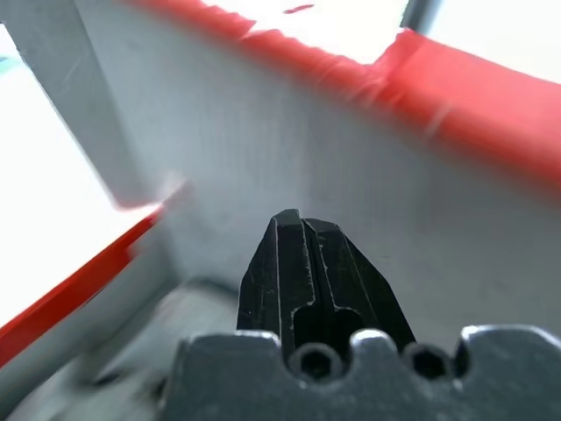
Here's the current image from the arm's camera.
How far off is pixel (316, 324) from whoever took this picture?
6.6 cm
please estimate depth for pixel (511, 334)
4.9 cm
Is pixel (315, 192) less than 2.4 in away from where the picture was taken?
no
